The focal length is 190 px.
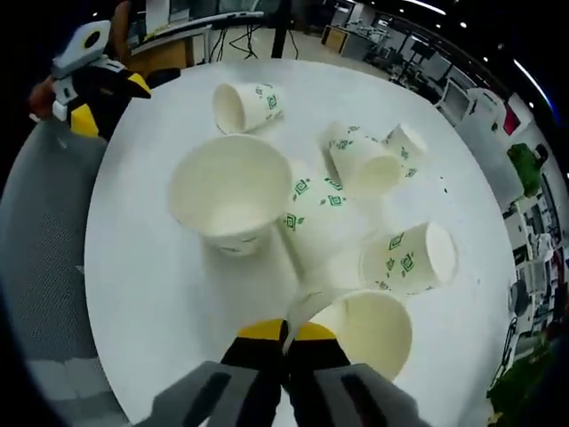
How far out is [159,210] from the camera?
16.9cm

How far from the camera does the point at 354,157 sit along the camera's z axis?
171 mm

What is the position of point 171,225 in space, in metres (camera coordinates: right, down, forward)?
(-0.117, -0.004, 0.166)

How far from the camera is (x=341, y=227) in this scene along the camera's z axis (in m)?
0.132

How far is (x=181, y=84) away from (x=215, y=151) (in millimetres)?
355

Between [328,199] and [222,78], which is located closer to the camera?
[328,199]

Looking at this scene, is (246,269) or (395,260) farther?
(246,269)

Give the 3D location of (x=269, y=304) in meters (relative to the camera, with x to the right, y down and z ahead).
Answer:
(-0.014, 0.067, 0.157)

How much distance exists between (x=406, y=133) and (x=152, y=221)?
301mm

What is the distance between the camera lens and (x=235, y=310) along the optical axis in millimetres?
150

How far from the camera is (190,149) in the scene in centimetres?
20.3

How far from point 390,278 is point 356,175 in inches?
4.08

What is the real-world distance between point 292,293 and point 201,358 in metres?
0.108

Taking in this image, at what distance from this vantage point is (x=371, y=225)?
0.206 metres

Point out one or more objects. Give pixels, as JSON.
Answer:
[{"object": "upright cup", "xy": [229, 196]}, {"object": "held cup", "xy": [366, 326]}]

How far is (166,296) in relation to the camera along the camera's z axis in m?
0.141

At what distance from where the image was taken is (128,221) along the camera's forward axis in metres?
0.156

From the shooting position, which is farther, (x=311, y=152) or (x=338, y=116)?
(x=338, y=116)
